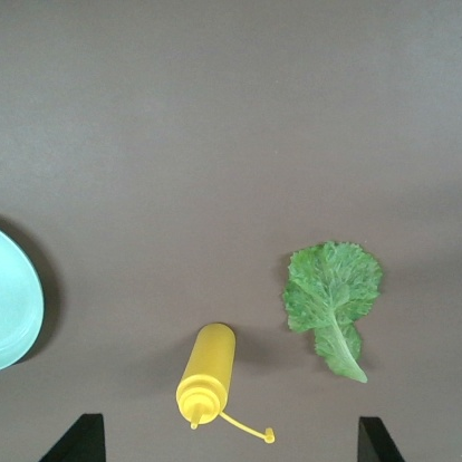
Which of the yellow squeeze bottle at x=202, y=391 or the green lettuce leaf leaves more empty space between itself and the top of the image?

the yellow squeeze bottle

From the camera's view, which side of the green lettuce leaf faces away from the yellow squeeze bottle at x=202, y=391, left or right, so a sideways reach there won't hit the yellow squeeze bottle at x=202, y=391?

right

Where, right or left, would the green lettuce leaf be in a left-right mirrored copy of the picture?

left

